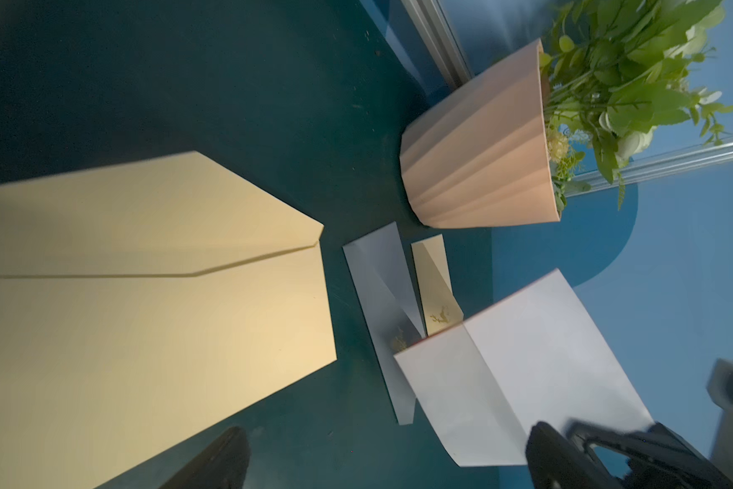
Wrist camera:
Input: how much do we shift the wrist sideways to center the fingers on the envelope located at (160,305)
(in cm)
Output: left 13.4
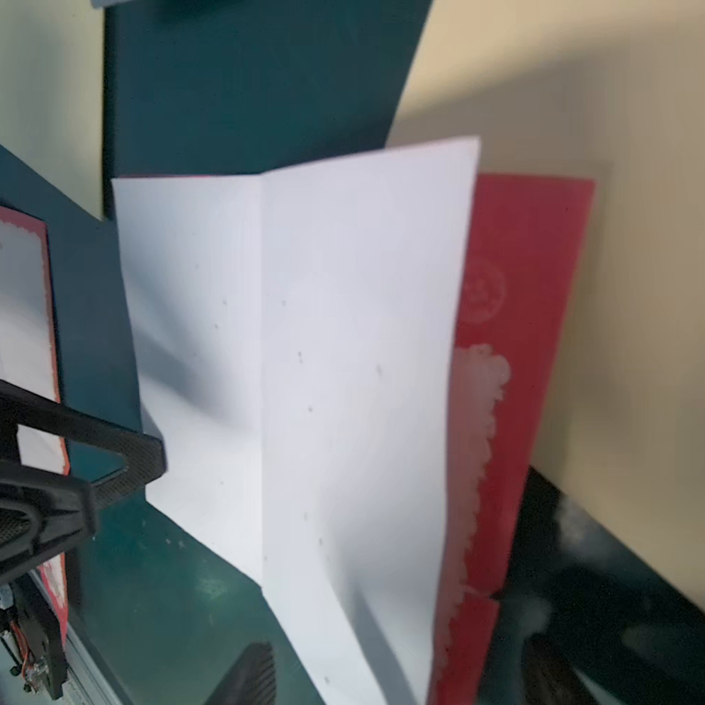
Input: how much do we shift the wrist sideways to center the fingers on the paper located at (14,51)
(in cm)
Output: left 16.2
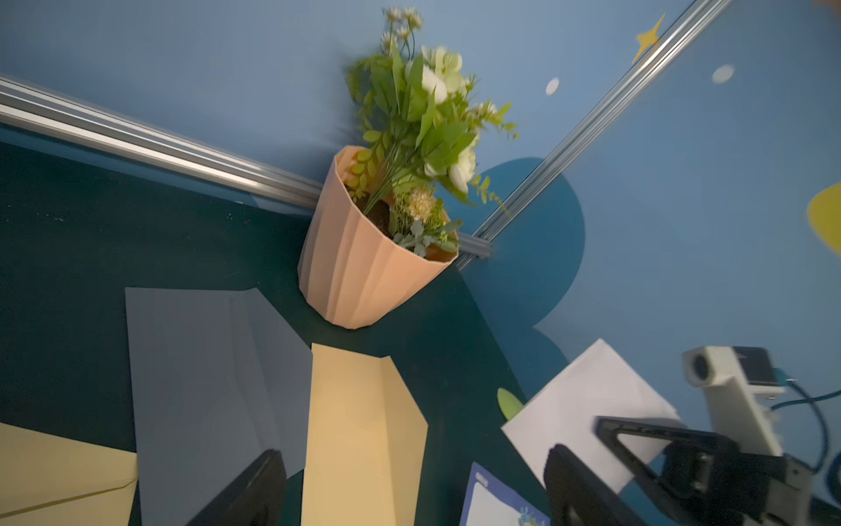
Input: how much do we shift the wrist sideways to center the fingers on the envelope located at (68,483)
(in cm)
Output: left 24.5
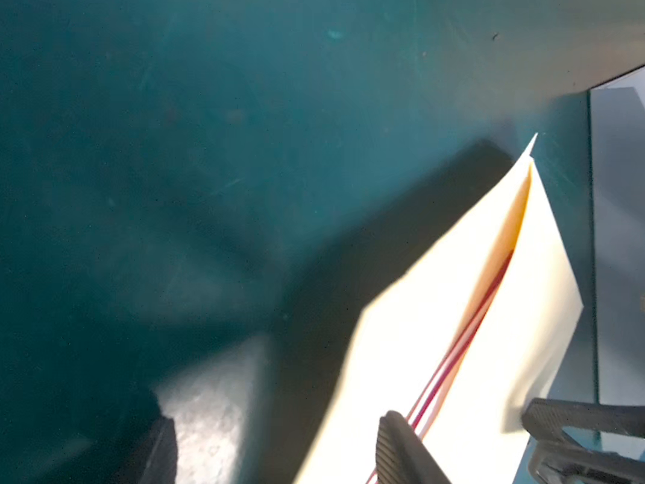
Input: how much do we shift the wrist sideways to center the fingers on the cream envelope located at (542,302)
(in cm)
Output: right 12.7
